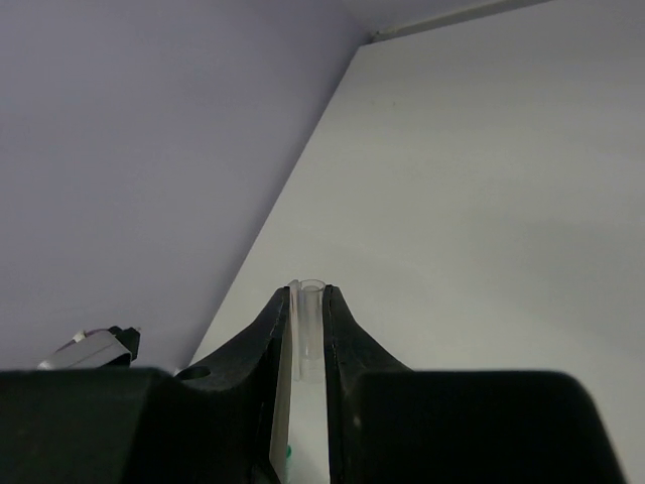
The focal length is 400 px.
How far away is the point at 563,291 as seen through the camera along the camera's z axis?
1.064 feet

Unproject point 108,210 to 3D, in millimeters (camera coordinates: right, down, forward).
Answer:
(-330, -53, 604)

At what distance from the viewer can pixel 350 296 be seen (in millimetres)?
497

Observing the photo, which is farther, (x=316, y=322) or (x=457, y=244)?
(x=457, y=244)

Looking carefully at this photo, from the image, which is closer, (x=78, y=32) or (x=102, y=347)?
(x=102, y=347)

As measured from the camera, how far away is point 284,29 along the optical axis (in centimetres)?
67.8

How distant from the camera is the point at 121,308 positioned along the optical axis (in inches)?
25.58

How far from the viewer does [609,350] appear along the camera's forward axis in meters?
0.286

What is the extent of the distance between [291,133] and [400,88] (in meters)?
0.221

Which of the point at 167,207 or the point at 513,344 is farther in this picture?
the point at 167,207

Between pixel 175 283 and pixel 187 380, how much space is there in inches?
26.22

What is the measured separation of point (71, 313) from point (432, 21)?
0.732m

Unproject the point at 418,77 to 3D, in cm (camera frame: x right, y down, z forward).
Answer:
(14.0, -24.9, 58.8)

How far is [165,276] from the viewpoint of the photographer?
2.220 feet

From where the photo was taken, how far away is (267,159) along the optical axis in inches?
28.42

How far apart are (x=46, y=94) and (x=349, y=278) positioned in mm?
474

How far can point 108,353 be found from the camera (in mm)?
226
